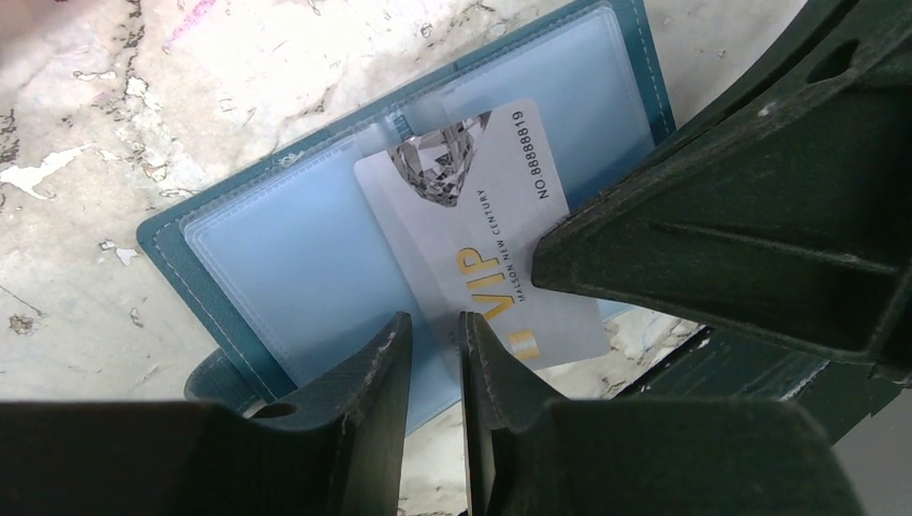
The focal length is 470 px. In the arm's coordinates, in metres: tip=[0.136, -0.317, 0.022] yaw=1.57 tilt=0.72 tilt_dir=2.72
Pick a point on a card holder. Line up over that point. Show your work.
Card holder: at (276, 262)
Where the gripper would land: (434, 318)
Error right in the picture ≈ -0.046 m
Error up in the picture ≈ 0.022 m
Picture right, in the arm's axes = (cos(yaw), sin(yaw)) = (cos(1.57), sin(1.57)) = (0.001, 1.000)
Picture up, in the arm's axes = (-sin(yaw), cos(yaw)) = (-1.000, 0.001)
Move = error right · picture right + error up · picture up = -0.046 · (0.001, 1.000) + 0.022 · (-1.000, 0.001) = (-0.022, -0.046) m
Goal = tip + move = (0.136, -0.317) + (-0.022, -0.046) = (0.114, -0.363) m
Distance to move = √((-0.022)² + (-0.046)²) = 0.051 m
Already lined up (within 0.02 m)? 0.051 ≥ 0.02, so no
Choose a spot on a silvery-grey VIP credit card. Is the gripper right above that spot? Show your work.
Silvery-grey VIP credit card: at (464, 192)
Where the gripper would land: (434, 318)
Error right in the picture ≈ 0.007 m
Error up in the picture ≈ 0.042 m
Picture right, in the arm's axes = (cos(yaw), sin(yaw)) = (cos(1.57), sin(1.57)) = (0.001, 1.000)
Picture up, in the arm's axes = (-sin(yaw), cos(yaw)) = (-1.000, 0.001)
Move = error right · picture right + error up · picture up = 0.007 · (0.001, 1.000) + 0.042 · (-1.000, 0.001) = (-0.042, 0.007) m
Goal = tip + move = (0.136, -0.317) + (-0.042, 0.007) = (0.094, -0.310) m
Distance to move = √((-0.042)² + 0.007²) = 0.043 m
Lined up (within 0.02 m)? 0.043 ≥ 0.02, so no
